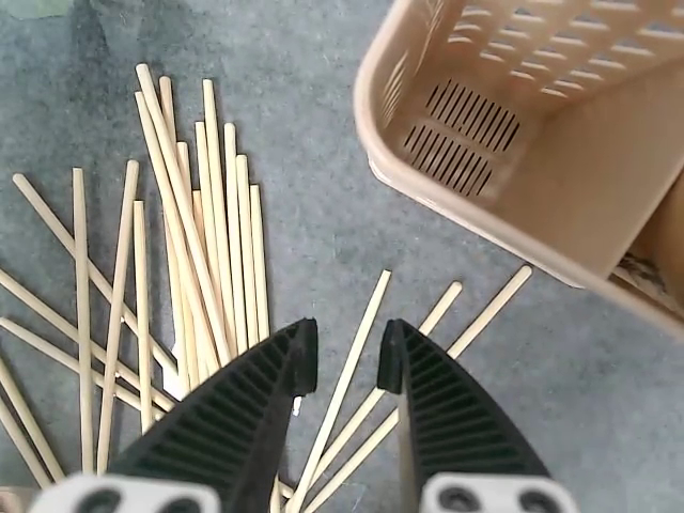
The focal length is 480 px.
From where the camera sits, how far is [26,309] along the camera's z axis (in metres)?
0.272

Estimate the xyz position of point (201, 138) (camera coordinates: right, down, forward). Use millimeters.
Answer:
(-78, -62, 251)

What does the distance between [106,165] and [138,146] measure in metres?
0.020

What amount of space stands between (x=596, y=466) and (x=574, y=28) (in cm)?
23.4

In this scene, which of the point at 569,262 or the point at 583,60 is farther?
the point at 583,60

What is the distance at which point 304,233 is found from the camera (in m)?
0.260

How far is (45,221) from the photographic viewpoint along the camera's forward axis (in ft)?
0.856

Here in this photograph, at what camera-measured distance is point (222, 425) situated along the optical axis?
0.298 feet

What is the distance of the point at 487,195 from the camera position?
0.244 m

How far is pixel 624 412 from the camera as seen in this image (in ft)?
0.877

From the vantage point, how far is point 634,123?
0.151 metres

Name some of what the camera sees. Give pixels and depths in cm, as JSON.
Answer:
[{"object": "chopsticks", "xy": [191, 246], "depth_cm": 25.2}, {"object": "beige basket", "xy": [513, 129], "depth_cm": 24.1}]

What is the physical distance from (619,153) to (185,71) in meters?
0.207

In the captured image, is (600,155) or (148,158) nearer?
(600,155)

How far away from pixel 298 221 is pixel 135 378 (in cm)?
12.9

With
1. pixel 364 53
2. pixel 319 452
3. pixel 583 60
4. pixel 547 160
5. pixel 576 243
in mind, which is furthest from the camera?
pixel 319 452

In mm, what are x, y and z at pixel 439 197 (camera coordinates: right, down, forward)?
(18, -13, 101)

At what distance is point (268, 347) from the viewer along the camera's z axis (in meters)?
0.118
